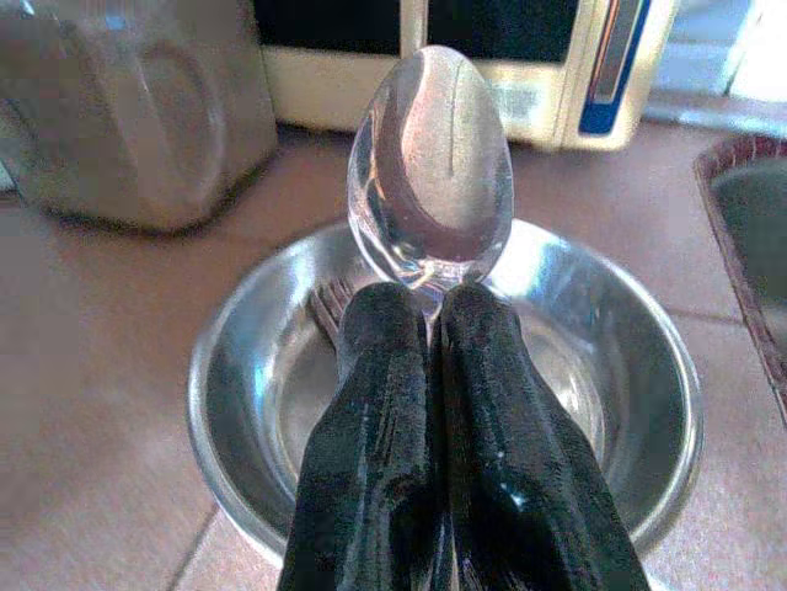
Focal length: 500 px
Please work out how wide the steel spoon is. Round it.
4 centimetres
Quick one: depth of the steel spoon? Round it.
12 centimetres
